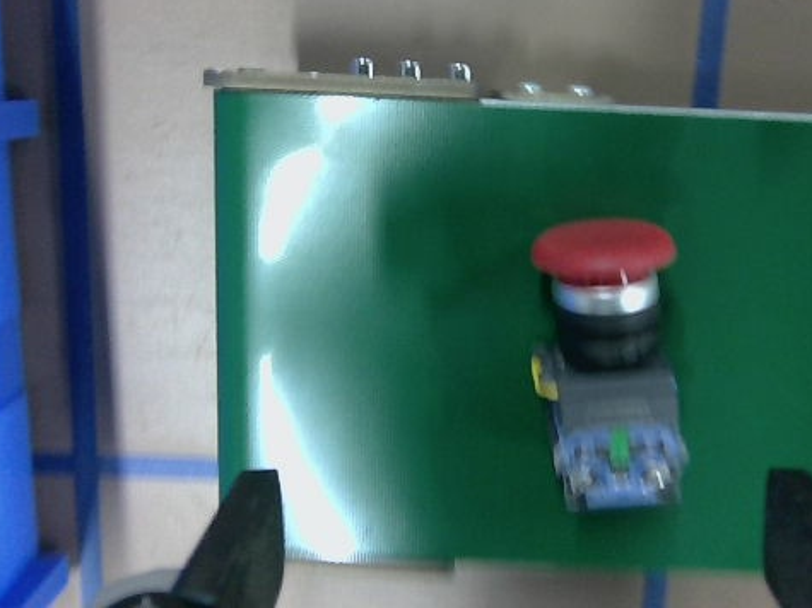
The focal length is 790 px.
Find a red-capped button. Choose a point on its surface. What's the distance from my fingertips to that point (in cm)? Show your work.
Where the fingertips would meet: pixel (530, 485), depth: about 16.0 cm
Red-capped button: pixel (599, 250), depth: about 23.2 cm
Forward = object depth - fingertip depth = 23.2 - 16.0 = 7.2 cm
Right of the fingertips: about 2.6 cm
Down from the fingertips: about -4.3 cm
Total distance = sqrt(forward^2 + right^2 + down^2) = sqrt(7.2^2 + 2.6^2 + (-4.3)^2) = 8.8 cm
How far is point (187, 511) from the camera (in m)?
0.33
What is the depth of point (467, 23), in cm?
29.6
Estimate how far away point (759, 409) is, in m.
0.25
